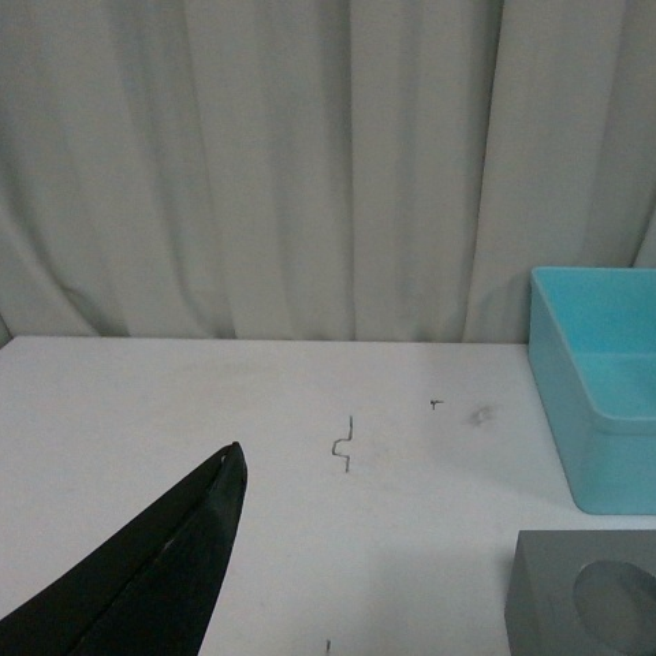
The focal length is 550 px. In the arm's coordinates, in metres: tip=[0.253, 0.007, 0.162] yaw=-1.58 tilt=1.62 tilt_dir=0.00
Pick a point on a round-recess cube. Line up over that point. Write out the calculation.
Round-recess cube: at (614, 612)
Going straight down, the gripper lands: below the image
Gap right in the image: about 0.103 m
Gap up in the image: about 0.098 m
Image right, in the arm's axes = (cos(yaw), sin(yaw)) = (cos(-1.58), sin(-1.58)) = (-0.009, -1.000)
Image up, in the arm's axes = (-sin(yaw), cos(yaw)) = (1.000, -0.009)
Move = gap right * image right + gap up * image up = 0.103 * (-0.009, -1.000) + 0.098 * (1.000, -0.009) = (0.097, -0.104) m
New position = tip + move = (0.253, 0.007) + (0.097, -0.104) = (0.350, -0.097) m
Length of the move = sqrt(0.097^2 + (-0.104)^2) = 0.142 m
Lined up already (within 0.02 m)? 0.142 >= 0.02, so no
